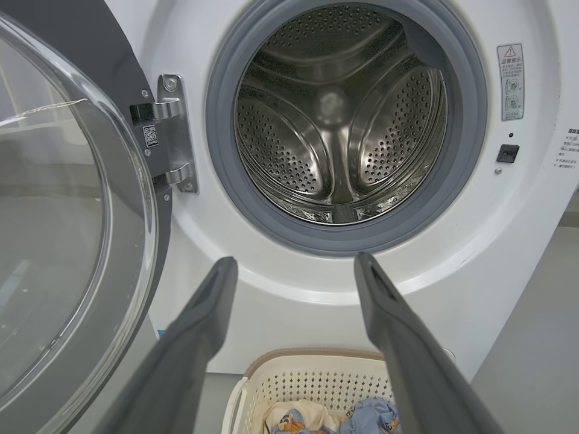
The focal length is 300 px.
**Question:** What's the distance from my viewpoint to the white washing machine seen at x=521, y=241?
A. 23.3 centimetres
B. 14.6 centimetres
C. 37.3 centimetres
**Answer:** C

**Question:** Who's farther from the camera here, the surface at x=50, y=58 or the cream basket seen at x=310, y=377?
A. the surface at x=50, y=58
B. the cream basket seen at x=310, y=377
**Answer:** B

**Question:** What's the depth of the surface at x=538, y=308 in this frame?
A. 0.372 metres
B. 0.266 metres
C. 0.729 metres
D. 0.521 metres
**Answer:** C

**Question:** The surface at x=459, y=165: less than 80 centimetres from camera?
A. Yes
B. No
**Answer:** A

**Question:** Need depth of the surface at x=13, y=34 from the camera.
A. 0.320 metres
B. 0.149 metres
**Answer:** B

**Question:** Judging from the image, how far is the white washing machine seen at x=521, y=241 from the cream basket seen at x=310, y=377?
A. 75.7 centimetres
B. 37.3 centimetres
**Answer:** B

